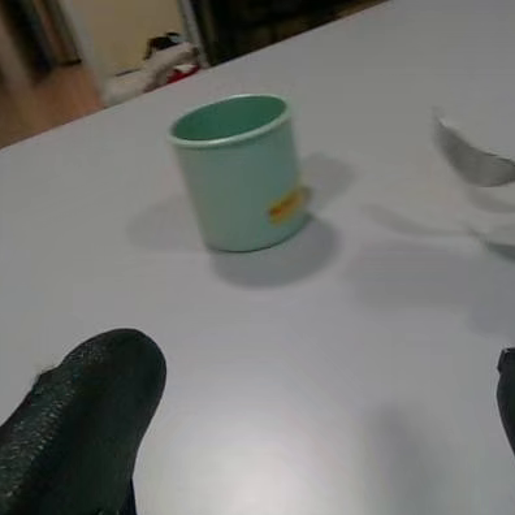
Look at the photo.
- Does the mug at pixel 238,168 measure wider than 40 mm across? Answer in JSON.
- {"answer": true}
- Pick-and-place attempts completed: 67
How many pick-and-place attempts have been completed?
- A total of 67 pick-and-place attempts have been completed.
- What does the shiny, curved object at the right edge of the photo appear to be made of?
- Silver-coloured metal
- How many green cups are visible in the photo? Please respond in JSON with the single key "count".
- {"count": 1}
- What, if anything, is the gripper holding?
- Nothing
